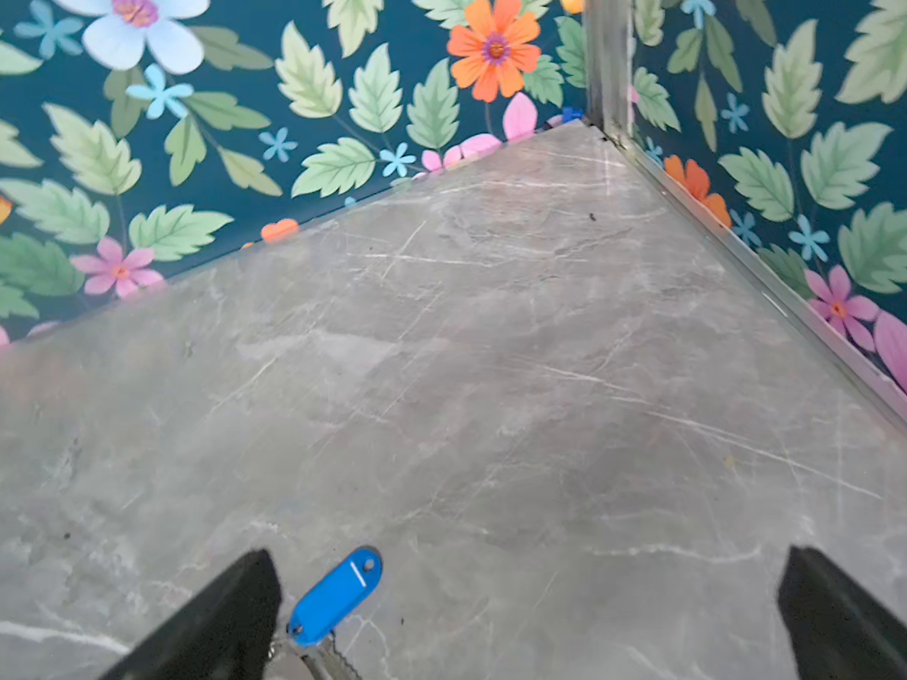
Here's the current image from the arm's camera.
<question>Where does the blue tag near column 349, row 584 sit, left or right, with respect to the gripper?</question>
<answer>left</answer>
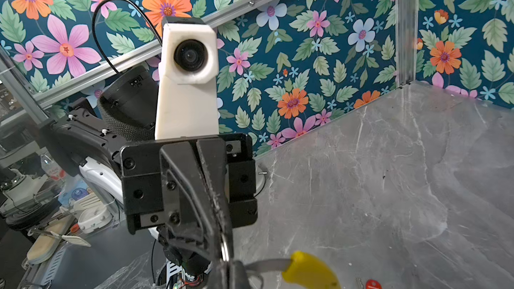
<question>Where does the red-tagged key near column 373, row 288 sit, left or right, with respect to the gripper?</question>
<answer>right</answer>
